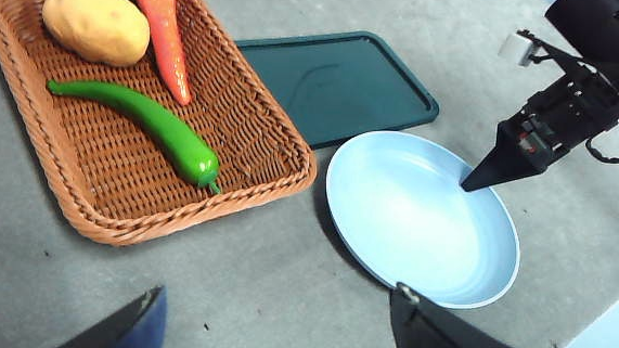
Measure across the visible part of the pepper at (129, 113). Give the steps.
Actual size: about 14.2 cm
Edges: (78, 80), (218, 171)
Size in pixels = sqrt((218 - 78)^2 + (171 - 80)^2) = 167 px
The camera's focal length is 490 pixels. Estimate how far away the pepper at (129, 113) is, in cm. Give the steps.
Distance = focal length * actual size / size in pixels = 490 * 14.2 / 167 = 41.7 cm
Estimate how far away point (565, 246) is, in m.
0.54
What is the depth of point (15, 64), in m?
0.36
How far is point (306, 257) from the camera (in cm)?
41.6
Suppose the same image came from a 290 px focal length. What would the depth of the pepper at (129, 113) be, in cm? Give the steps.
Distance = focal length * actual size / size in pixels = 290 * 14.2 / 167 = 24.7 cm
